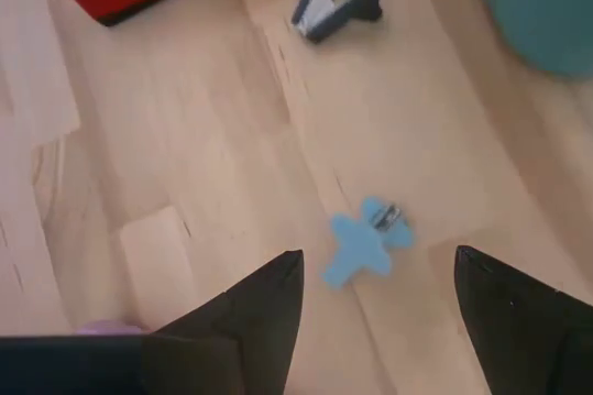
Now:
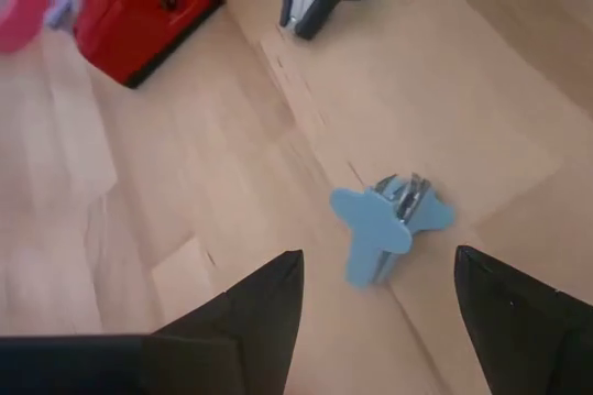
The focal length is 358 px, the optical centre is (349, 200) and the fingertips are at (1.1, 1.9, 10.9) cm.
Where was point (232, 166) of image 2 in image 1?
[219, 146]
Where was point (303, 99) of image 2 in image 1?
[300, 100]
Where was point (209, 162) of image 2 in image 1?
[194, 134]
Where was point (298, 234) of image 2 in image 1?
[282, 228]
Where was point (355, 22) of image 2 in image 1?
[362, 41]
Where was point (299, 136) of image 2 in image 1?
[292, 136]
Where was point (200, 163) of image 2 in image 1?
[184, 133]
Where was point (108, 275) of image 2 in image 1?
[63, 222]
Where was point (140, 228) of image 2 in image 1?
[106, 183]
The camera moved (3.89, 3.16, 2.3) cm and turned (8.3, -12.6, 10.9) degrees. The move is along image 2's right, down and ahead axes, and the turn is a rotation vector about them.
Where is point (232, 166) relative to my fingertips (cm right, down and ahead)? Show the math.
Match in image 1: (219, 146)
Lens distortion: small
With the camera's turn undone = (219, 146) rotated by (-8.3, 12.6, -10.9) degrees = (301, 216)
Shift in x = 301 − 232 = 69 px
Pixels from centre = 301 − 349 = -48 px
Depth = (focal length × move right − pixels from centre × move ahead) / shift = (358 × 3.89 − (-48) × 2.3) / 69 = (1392.62 − (-110.4)) / 69 = 1503.02 / 69 = 21.8 cm
Right of the camera = (x − centre x) × depth / focal length = (232 − 349) × 21.8 / 358 = -7.1 cm
Down from the camera = (y − centre y) × depth / focal length = (166 − 200) × 21.8 / 358 = -2.1 cm
From the fingertips = (right, down, depth) − fingertips = (-7.1, -2.1, 21.8) − (1.1, 1.9, 10.9) = (-8.2, -4.0, 10.9) cm
Would the fingertips close on that exact spot? no
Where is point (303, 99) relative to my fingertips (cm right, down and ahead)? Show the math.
Match in image 1: (300, 100)
Lens distortion: small
With the camera's turn undone = (300, 100) rotated by (-8.3, 12.6, -10.9) degrees = (367, 158)
Shift in x = 367 − 303 = 64 px
Pixels from centre = 367 − 349 = 18 px
Depth = (focal length × move right − pixels from centre × move ahead) / shift = (358 × 3.89 − 18 × 2.3) / 64 = (1392.62 − 41.4) / 64 = 1351.22 / 64 = 21.1 cm
Right of the camera = (x − centre x) × depth / focal length = (303 − 349) × 21.1 / 358 = -2.7 cm
Down from the camera = (y − centre y) × depth / focal length = (99 − 200) × 21.1 / 358 = -6.0 cm
From the fingertips = (right, down, depth) − fingertips = (-2.7, -6.0, 21.1) − (1.1, 1.9, 10.9) = (-3.8, -7.9, 10.2) cm
Would the fingertips close on that exact spot? no
